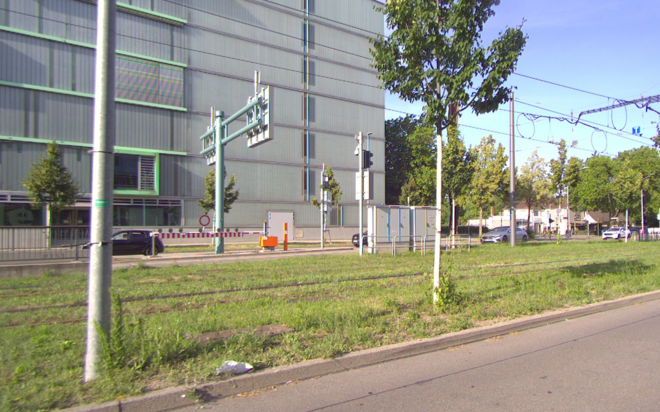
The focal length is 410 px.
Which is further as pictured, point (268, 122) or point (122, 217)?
point (122, 217)

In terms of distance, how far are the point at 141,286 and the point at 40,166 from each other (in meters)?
21.5

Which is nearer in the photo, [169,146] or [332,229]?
[169,146]

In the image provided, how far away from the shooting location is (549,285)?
8.74m

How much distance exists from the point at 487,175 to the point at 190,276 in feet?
148

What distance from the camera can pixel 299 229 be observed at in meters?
40.9

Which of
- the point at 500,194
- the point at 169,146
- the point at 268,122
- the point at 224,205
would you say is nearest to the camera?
the point at 268,122

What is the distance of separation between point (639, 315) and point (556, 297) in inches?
50.6

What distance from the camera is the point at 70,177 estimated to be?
1060 inches

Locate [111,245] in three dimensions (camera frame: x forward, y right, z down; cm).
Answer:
(2206, -1144, 202)

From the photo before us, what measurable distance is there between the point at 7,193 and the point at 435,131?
32.9 m

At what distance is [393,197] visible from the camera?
163ft

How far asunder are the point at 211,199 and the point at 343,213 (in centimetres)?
1685

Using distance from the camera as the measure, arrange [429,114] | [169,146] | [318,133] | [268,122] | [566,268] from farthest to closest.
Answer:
[318,133], [169,146], [268,122], [566,268], [429,114]

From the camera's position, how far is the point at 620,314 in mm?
6367

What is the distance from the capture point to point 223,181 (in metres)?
37.2

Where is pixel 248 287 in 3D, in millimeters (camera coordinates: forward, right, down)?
(8832, -1741, 1679)

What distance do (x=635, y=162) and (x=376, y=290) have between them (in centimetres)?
8629

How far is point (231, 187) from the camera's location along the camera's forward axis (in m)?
37.7

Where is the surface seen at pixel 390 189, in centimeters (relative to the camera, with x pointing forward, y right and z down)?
(5441, 815, -211)

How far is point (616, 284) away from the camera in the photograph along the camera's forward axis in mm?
7987

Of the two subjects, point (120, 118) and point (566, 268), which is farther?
point (120, 118)

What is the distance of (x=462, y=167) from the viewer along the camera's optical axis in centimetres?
2221
